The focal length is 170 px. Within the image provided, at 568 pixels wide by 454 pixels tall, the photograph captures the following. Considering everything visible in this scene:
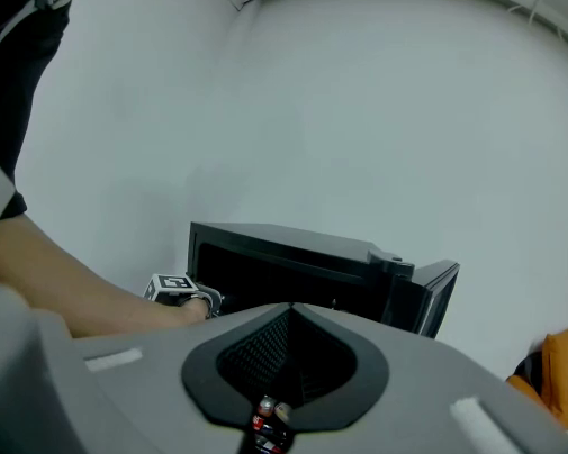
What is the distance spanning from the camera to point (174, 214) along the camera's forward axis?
87.9 centimetres

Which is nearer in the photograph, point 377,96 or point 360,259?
point 360,259

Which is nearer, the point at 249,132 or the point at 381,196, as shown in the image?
the point at 381,196

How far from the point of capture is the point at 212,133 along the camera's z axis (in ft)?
2.795

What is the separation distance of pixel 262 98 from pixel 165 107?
1.711 feet

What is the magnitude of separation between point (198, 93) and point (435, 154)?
1250 millimetres

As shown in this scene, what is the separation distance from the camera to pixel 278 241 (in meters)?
0.282

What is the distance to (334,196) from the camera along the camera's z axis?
0.619 meters

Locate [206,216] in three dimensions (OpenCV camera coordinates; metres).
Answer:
(-0.416, -0.057, 0.871)

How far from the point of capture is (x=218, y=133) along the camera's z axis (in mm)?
835

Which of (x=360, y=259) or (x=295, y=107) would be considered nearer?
(x=360, y=259)

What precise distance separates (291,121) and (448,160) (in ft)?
2.124

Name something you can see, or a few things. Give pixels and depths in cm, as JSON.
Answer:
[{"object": "fridge", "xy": [271, 252], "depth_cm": 26.7}]

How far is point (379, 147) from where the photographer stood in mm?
540

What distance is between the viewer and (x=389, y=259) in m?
0.188

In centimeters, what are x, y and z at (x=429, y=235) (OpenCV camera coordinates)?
(50.3, 3.0, 47.5)

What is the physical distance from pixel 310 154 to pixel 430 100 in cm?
54.6

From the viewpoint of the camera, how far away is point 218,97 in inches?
32.98
